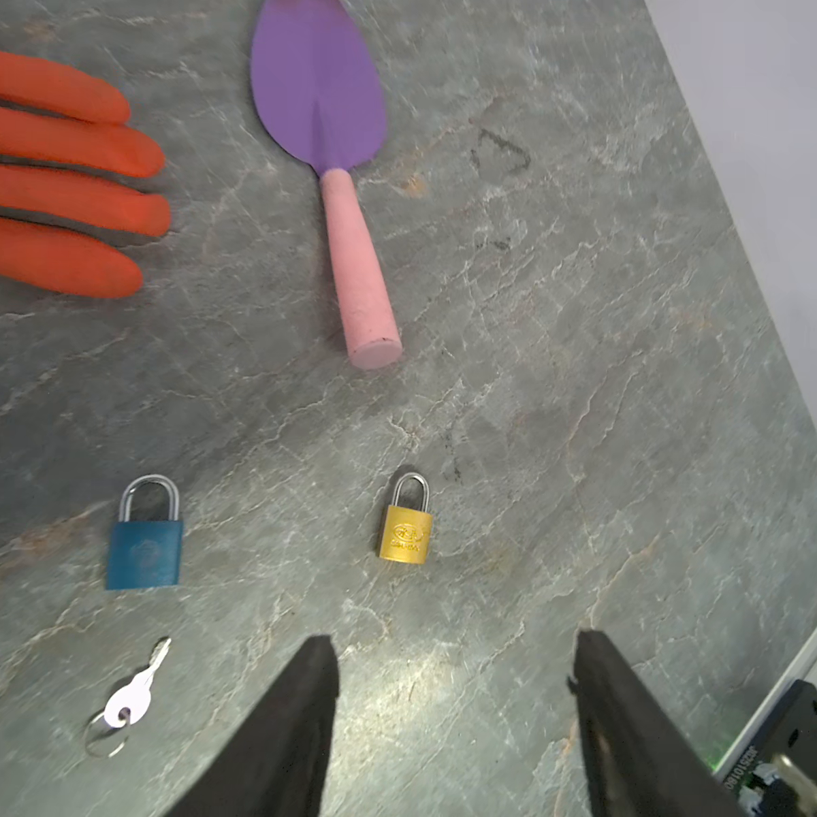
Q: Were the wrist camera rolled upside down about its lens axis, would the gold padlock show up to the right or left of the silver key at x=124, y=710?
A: Left.
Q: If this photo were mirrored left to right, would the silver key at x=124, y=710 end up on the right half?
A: Yes.
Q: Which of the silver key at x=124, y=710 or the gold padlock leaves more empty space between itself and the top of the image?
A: The silver key.
